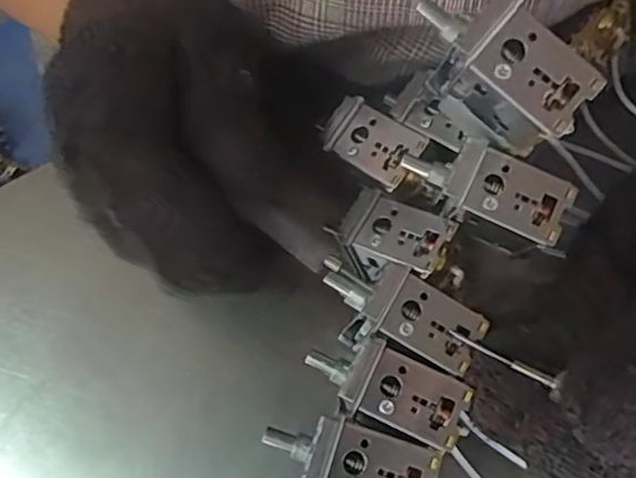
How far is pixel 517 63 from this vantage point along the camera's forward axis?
173mm

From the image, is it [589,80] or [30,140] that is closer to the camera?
[589,80]

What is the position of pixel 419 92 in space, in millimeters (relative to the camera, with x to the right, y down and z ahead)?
(38, -55, 241)

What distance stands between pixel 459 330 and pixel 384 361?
0.087 feet

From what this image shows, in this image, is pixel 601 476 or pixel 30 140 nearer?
pixel 601 476

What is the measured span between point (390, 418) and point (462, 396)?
2.4 centimetres

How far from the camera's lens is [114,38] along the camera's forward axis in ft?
0.646

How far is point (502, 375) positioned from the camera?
196 millimetres

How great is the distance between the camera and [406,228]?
221mm

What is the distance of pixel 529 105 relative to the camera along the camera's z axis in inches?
6.83

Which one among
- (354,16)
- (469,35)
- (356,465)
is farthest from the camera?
(354,16)

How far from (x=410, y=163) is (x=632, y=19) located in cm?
12.2

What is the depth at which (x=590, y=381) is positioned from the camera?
0.174 m

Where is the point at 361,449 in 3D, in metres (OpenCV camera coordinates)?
(0.013, 0.064, 0.195)

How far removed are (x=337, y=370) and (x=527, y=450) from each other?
65 mm

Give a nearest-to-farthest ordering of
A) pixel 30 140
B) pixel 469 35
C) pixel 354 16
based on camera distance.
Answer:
pixel 469 35 → pixel 354 16 → pixel 30 140

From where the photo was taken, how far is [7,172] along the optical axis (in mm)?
1228

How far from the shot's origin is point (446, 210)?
214mm

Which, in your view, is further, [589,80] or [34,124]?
[34,124]

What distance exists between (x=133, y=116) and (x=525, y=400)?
0.468 feet

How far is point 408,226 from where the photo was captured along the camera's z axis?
0.221 metres

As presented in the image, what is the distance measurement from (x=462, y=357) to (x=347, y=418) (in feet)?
0.137

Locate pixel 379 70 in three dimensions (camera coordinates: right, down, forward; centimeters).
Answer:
(2.4, -6.7, 25.4)
